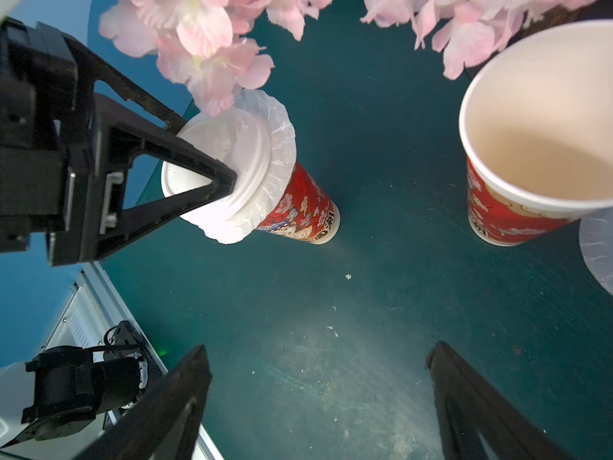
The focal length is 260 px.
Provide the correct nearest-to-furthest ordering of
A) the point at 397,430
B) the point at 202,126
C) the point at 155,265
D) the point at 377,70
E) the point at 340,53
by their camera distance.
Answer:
1. the point at 202,126
2. the point at 397,430
3. the point at 377,70
4. the point at 340,53
5. the point at 155,265

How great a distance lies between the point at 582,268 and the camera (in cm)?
22.2

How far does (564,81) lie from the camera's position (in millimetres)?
128

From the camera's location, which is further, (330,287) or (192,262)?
(192,262)

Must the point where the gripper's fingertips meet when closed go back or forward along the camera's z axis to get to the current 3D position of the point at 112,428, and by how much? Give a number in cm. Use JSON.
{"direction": "back", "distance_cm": 3.1}

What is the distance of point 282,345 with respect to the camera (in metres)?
0.334

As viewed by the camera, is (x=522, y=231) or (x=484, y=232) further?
(x=484, y=232)

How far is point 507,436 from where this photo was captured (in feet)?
0.200

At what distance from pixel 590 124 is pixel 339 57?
361 millimetres

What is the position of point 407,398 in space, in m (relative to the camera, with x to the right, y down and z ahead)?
(0.101, 0.156, 0.260)

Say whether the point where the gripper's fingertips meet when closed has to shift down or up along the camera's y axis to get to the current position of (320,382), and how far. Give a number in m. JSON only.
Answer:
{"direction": "down", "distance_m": 0.116}

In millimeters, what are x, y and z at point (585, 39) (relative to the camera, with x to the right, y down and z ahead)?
(133, -85, 117)

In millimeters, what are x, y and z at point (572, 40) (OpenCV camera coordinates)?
(130, -86, 120)

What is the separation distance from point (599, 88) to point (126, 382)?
1.827ft

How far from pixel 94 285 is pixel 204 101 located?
2.046 ft

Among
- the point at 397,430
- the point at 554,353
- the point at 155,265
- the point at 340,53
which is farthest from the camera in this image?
the point at 155,265

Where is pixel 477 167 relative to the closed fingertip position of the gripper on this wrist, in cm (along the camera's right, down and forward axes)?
(8.7, -7.8, 3.5)

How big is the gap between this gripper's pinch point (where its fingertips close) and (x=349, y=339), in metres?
0.218

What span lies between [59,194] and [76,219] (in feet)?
0.033

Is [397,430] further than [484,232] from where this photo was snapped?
Yes

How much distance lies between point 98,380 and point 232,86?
42.6cm

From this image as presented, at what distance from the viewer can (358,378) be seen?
11.21 inches

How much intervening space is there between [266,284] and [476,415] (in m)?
0.314

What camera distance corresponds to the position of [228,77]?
0.125 meters

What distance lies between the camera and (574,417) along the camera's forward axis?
0.206 meters

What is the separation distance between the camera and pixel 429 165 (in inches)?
11.93

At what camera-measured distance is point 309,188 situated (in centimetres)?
25.8
